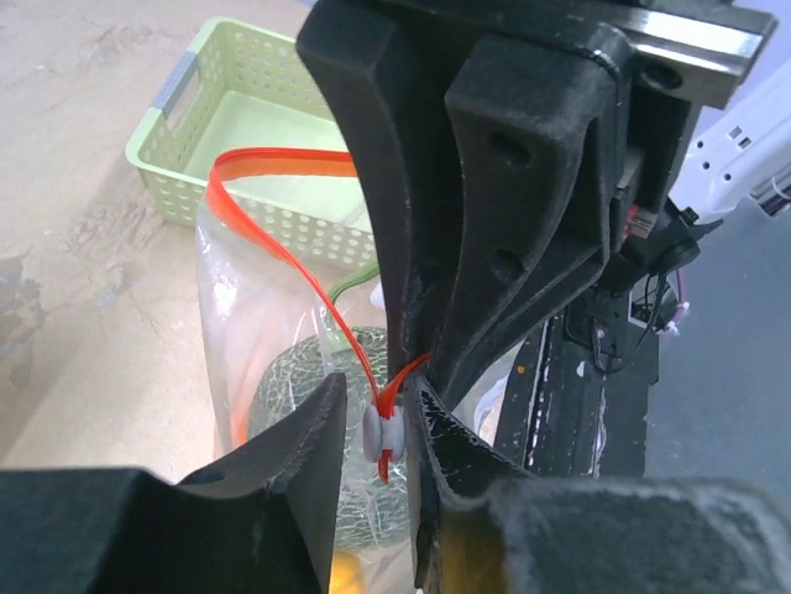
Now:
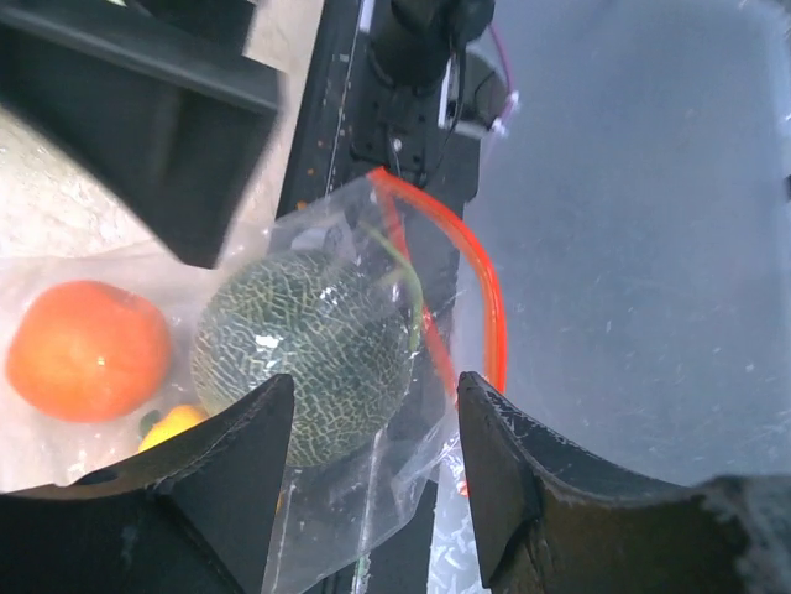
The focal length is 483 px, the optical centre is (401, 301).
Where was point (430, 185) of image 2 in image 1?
[623, 369]
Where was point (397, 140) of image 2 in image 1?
[600, 330]
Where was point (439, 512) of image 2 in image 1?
out of view
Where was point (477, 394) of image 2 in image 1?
on the gripper
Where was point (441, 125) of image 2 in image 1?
[629, 321]
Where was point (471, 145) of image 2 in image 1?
[652, 339]
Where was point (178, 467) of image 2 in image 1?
on the gripper
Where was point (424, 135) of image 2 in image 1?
[617, 327]
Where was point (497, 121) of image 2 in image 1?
[671, 322]
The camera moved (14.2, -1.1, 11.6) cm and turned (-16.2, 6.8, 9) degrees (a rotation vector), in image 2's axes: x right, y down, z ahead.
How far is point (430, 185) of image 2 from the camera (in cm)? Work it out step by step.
Match in image 1: (623, 369)
Lens distortion: small
Corrected for the turn = (623, 369) rotated by (16.2, -6.8, -9) degrees = (556, 202)
Parallax in x = 556 - 430 = 126 px
Pixels from centre = 556 - 401 = 155 px
Depth = (focal length · move right - pixels from centre · move ahead) / parallax = (483 · 14.2 - 155 · 11.6) / 126 = (6858.6 - 1798) / 126 = 5060.6 / 126 = 40.2 cm
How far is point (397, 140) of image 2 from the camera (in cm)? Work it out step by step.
Match in image 1: (600, 330)
Lens distortion: small
Corrected for the turn = (600, 330) rotated by (16.2, -6.8, -9) degrees = (532, 166)
Parallax in x = 532 - 397 = 135 px
Pixels from centre = 532 - 401 = 131 px
Depth = (focal length · move right - pixels from centre · move ahead) / parallax = (483 · 14.2 - 131 · 11.6) / 135 = (6858.6 - 1519.6) / 135 = 5339 / 135 = 39.5 cm
